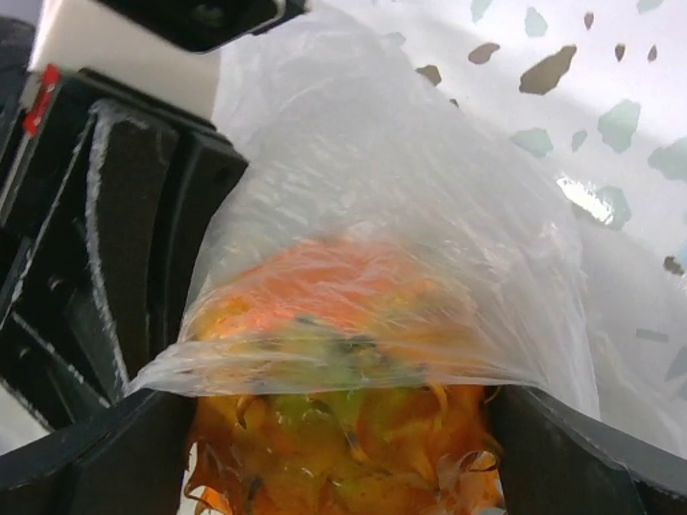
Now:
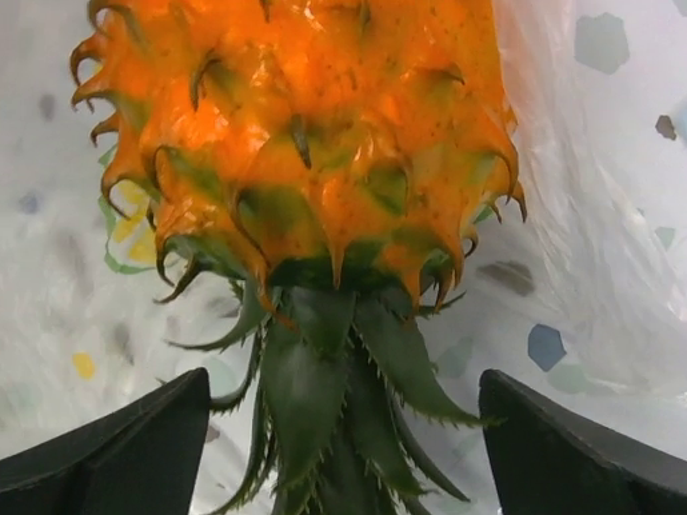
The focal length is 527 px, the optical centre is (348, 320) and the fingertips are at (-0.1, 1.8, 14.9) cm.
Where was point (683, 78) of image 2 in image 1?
[679, 226]
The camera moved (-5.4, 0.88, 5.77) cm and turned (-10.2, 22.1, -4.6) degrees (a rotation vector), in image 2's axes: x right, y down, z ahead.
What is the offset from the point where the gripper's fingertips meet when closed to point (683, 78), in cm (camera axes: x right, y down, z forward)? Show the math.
Same point in image 1: (679, 226)
Lens distortion: small
Without the rotation = (679, 226) rotated by (10.2, -22.1, 4.6) degrees = (458, 163)
Disparity in x = 458 - 683 = -225 px
Pixels from centre = 458 - 348 = 110 px
Depth = (focal length · move right - pixels from centre · move ahead) / disparity = (527 · (-5.4) - 110 · 5.77) / (-225) = (-2845.8 - 634.7) / (-225) = -3480.5 / (-225) = 15.5 cm
Right of the camera ≈ 10.0 cm
Down from the camera ≈ -7.2 cm
From the fingertips = (right, down, depth) - fingertips = (10.0, -7.2, 15.5) - (-0.1, 1.8, 14.9) = (10.1, -9.0, 0.6) cm
If I closed now, would that point be between the fingertips? no
